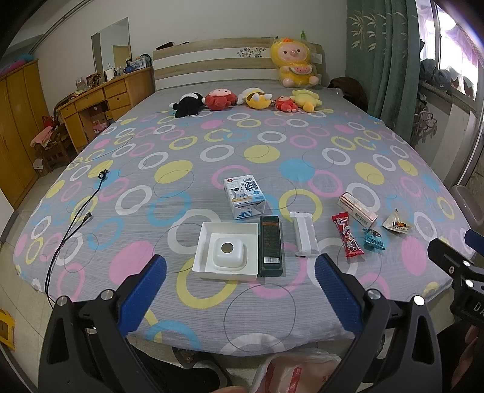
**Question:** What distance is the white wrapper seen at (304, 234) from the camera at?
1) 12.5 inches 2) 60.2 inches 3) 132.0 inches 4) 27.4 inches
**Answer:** 1

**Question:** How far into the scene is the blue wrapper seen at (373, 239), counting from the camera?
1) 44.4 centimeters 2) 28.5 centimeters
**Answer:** 2

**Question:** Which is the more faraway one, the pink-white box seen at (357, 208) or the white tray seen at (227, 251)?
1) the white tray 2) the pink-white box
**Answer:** 2

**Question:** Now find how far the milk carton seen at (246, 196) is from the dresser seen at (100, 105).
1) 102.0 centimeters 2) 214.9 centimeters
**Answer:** 2

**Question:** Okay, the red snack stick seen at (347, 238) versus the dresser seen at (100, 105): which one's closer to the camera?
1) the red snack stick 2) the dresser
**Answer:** 1

